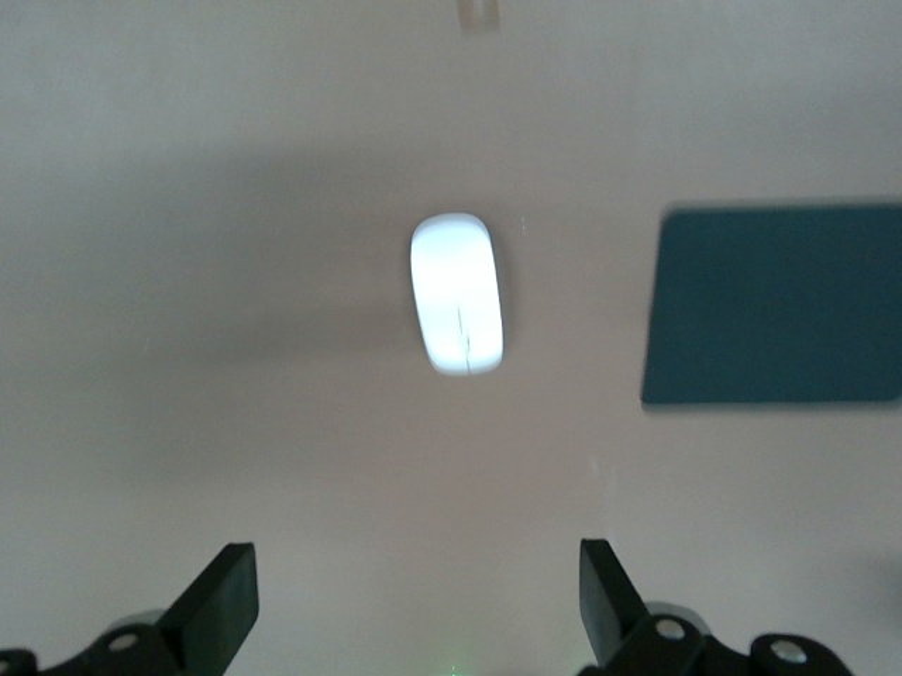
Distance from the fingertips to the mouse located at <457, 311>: 0.250 m.
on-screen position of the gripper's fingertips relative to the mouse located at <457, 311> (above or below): Below.
